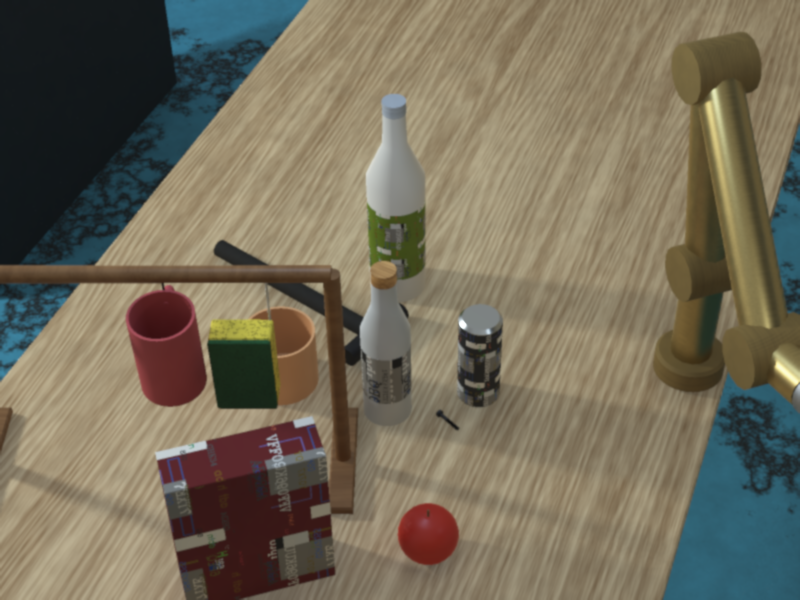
depth of the sponge @ (244,364)
Report lengths in metres. Format: JSON
=> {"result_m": 1.51}
Given the surface at (431,418) and the box @ (249,511), return the one closer to the camera. Format: JSON
=> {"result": "box @ (249,511)"}
please estimate depth for the surface at (579,306)
Report lengths in metres. Format: JSON
=> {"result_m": 1.87}
Let me know the depth of the mug @ (170,357). Report lengths in metres. Format: JSON
=> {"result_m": 1.46}
Where along the depth axis is the bottle @ (385,351), counting from the camera, in metres? Format: JSON
=> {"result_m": 1.63}
Could you check which is nearer to the camera, the surface at (490,402) or the surface at (486,89)? Format: JSON
=> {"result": "surface at (490,402)"}
